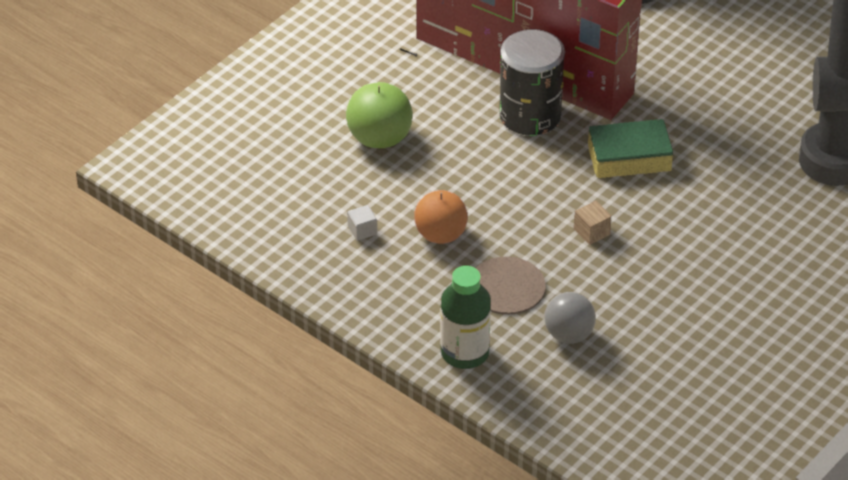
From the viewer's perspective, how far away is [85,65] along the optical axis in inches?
173.04

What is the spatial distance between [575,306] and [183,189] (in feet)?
1.664

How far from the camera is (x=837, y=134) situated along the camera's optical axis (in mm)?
3107

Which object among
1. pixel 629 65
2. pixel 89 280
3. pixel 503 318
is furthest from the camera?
pixel 89 280

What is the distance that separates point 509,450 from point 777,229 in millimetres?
449

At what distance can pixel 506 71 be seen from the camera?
123.92 inches

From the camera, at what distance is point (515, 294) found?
3.021 metres

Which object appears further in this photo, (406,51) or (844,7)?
(406,51)

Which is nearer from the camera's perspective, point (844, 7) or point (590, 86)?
point (844, 7)

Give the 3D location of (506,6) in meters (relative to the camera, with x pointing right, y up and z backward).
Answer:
(0.098, 0.277, -3.198)

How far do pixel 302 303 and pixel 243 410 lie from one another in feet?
2.921

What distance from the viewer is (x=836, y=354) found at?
9.724ft

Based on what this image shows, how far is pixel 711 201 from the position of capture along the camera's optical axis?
312.9 cm

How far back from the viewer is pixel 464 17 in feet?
10.668

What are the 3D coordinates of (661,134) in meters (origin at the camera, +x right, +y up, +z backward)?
(0.278, 0.124, -3.162)

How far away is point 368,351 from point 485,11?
1.611ft

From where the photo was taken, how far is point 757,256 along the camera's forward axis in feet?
10.065
